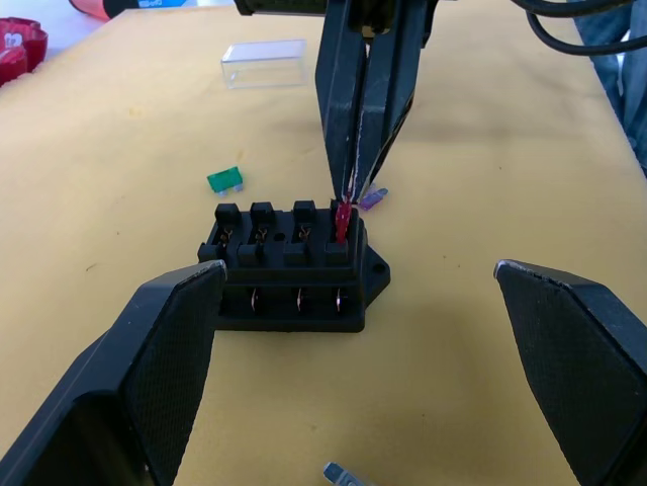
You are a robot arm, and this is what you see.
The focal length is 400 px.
Query: Measure how far the red fuse near (343, 218) and the green fuse near (224, 181) are from each other. A rough figure will do. Answer in a sentence.
Result: From the red fuse near (343, 218) to the green fuse near (224, 181) it is 4 inches.
Query: Which lies at the greater depth: the green fuse near (224, 181) or the spot at (380, 258)? Answer in a sentence.
Result: Between the green fuse near (224, 181) and the spot at (380, 258), the greater distance from the camera belongs to the green fuse near (224, 181).
Query: what's the gap in depth from the spot at (572, 458) to the purple fuse near (374, 198)
A rough figure will do. Answer in a sentence.
Result: The distance from the camera to the purple fuse near (374, 198) exceeds that to the spot at (572, 458) by 5 inches.
